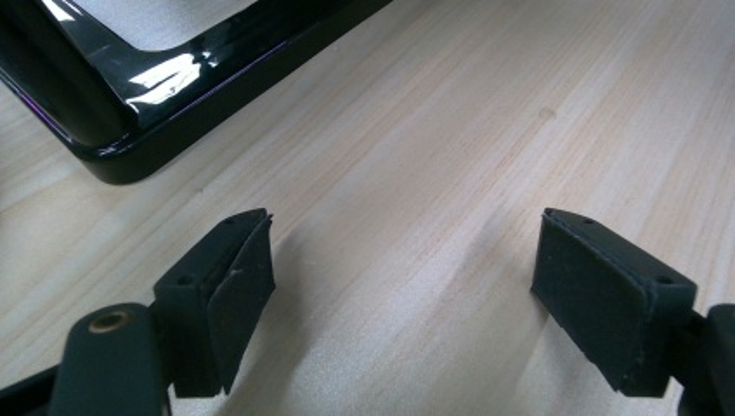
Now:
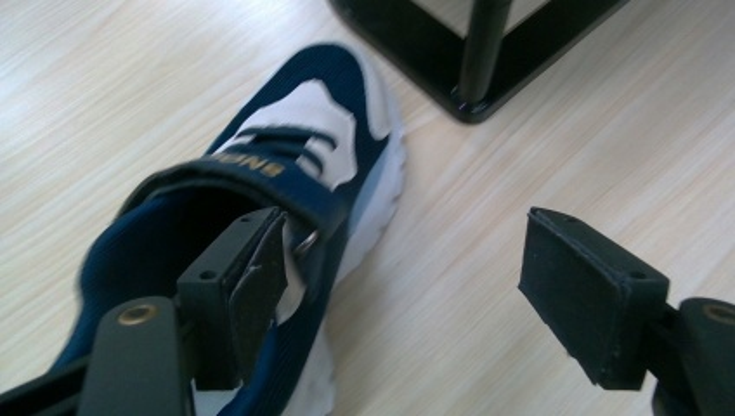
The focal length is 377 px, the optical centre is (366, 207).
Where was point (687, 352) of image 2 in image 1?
on the gripper
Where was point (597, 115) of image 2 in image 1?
[345, 147]
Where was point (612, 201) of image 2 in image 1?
[362, 302]
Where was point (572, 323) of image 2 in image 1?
on the gripper
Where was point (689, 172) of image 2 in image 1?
[491, 230]
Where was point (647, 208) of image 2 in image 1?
[424, 308]
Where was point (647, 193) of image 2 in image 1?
[424, 277]
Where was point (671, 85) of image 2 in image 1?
[458, 96]
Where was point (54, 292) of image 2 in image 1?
out of view
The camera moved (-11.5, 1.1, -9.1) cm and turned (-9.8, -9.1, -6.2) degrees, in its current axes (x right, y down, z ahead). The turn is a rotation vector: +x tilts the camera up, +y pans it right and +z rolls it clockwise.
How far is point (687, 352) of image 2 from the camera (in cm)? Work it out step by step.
Same point in image 1: it moves with the camera, so can't triangulate
Depth ~ 5.8 cm
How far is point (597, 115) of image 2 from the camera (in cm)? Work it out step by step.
Same point in image 1: (345, 147)
Lens distortion: small
With the camera's turn undone = (345, 147) rotated by (9.8, 9.1, 6.2) degrees = (416, 79)
Shift in x = 416 - 597 = -181 px
Pixels from centre = 416 - 366 = 50 px
Depth = (focal length * move right - pixels from centre * move ahead) / shift = (377 * (-11.5) - 50 * (-9.1)) / (-181) = (-4335.5 - (-455)) / (-181) = -3880.5 / (-181) = 21.4 cm
